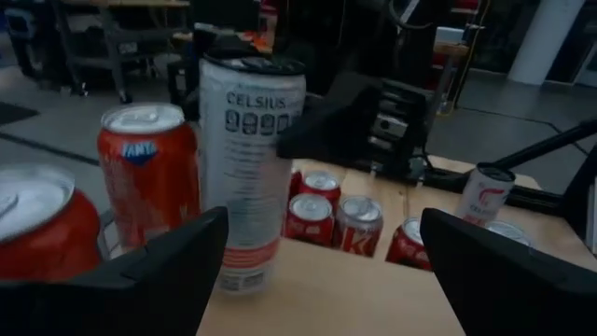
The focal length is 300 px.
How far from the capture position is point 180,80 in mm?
3254

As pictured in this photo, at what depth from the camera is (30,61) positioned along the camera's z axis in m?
3.475

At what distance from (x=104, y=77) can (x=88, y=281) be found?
14.060 ft

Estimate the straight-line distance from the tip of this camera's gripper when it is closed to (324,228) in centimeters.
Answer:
26.6

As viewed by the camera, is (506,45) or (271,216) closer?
(271,216)

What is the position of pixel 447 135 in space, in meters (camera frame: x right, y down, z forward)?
(1.604, -0.383, 3.287)

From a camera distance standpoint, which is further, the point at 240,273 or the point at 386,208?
the point at 386,208

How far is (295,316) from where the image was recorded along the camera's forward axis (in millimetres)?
230

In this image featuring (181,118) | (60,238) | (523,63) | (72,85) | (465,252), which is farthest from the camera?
(523,63)

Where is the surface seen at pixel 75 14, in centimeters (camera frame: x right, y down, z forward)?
(-244.5, -169.5, 323.7)

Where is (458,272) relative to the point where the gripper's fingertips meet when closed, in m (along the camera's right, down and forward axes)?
(0.035, 0.010, -0.024)

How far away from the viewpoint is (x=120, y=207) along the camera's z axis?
0.686 ft

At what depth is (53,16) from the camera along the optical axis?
122.98 inches

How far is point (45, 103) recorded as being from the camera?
10.200 feet

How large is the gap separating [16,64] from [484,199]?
5.434m

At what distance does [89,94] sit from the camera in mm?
3427

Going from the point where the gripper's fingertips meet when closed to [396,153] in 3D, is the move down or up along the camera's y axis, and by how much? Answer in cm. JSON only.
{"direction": "up", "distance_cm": 3.2}

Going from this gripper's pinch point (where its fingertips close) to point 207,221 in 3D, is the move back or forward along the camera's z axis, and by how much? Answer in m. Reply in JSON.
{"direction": "back", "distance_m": 0.020}

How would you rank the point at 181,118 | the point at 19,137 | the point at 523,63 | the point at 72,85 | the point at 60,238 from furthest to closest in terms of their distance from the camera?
the point at 523,63 > the point at 72,85 > the point at 19,137 > the point at 181,118 > the point at 60,238

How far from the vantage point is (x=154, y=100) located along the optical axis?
3.356m

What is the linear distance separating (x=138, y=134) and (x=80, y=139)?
2.926 m

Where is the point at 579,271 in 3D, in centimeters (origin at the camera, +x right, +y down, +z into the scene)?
(5.8, 2.1, 6.2)

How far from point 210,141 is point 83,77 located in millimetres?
4207

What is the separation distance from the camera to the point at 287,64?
0.154m

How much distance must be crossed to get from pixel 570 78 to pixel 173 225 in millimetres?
7513

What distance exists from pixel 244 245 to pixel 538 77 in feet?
22.749

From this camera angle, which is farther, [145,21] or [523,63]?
[523,63]
